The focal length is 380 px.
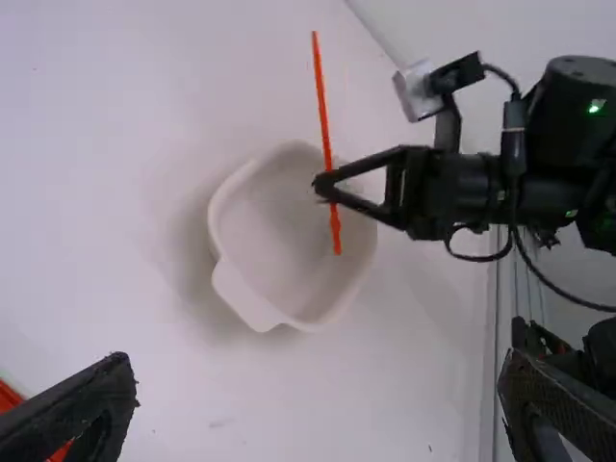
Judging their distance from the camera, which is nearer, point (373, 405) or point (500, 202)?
point (500, 202)

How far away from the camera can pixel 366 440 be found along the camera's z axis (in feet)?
1.068

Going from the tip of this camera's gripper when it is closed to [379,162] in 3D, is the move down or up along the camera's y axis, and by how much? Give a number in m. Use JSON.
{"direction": "up", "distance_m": 0.092}

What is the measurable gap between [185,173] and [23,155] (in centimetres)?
11.3

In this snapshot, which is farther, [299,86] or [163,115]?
[299,86]

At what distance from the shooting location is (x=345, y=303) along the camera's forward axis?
1.075ft

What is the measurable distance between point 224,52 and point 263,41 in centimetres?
9.1

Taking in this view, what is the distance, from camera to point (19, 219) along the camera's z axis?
0.229m

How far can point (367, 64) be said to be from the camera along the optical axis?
28.65 inches

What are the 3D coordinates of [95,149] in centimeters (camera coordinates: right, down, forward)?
(-16.7, -6.4, 28.2)

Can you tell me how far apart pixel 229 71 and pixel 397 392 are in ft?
1.299

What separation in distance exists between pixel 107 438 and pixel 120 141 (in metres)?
0.271

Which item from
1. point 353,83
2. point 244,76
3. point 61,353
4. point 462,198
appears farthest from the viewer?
point 353,83

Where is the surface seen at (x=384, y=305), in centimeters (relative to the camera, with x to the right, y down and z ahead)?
(7.7, 8.0, 42.4)

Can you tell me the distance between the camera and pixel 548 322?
0.655 m

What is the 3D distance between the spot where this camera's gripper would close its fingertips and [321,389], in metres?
0.244

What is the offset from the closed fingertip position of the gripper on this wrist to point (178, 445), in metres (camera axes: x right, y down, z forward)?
(-0.086, 0.096, 0.135)

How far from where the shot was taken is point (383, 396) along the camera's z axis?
1.191ft

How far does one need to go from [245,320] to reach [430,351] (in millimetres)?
274

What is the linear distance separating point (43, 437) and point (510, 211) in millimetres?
300

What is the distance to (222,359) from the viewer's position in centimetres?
27.4

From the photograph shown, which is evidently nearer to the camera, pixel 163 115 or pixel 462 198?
pixel 462 198

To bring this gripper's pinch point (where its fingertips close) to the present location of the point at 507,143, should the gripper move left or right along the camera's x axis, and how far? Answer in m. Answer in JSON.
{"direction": "right", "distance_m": 0.138}

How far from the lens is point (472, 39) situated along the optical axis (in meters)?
0.775

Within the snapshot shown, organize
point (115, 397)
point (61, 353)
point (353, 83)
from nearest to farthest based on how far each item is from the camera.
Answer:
point (115, 397)
point (61, 353)
point (353, 83)

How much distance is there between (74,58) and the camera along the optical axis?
1.002 feet

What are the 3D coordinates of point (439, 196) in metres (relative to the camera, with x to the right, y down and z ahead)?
(0.089, -0.027, 0.271)
